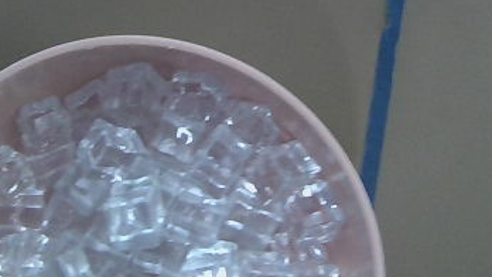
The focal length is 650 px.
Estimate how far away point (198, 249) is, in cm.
29.8
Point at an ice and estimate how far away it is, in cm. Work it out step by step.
Pixel: (44, 120)
Edges: (20, 131), (69, 118)
Size in pixels = sqrt((69 - 20)**2 + (131 - 118)**2) = 51 px
Real size ~ 2.4 cm
Distance from the camera = focal length * real size / size in pixels = 650 * 2.4 / 51 = 30.6 cm
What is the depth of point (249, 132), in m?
0.306
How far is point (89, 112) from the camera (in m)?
0.312
